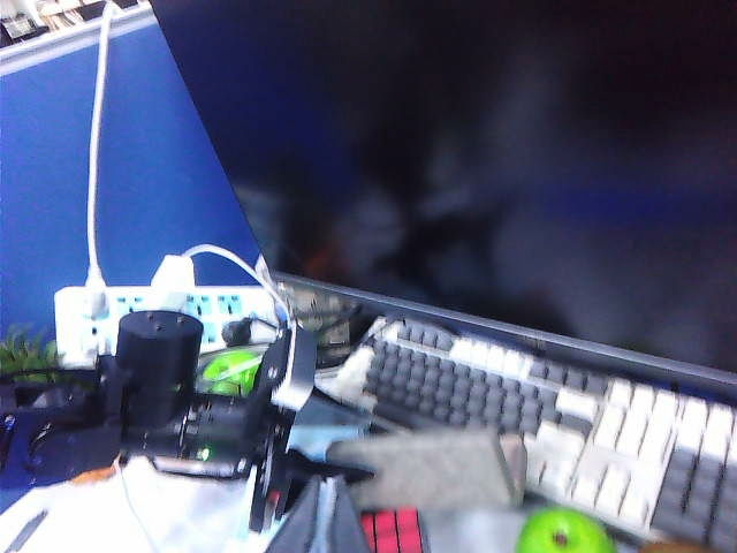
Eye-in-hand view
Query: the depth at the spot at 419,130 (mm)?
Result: Around 344 millimetres.
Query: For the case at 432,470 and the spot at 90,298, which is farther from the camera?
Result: the spot at 90,298
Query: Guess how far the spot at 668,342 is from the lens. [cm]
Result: 34.3 centimetres, roughly.
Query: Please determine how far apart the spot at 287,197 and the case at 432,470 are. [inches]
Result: Looks like 10.6 inches.
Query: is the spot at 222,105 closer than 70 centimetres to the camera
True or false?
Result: true
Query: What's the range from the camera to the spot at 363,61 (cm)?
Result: 33.4 centimetres.
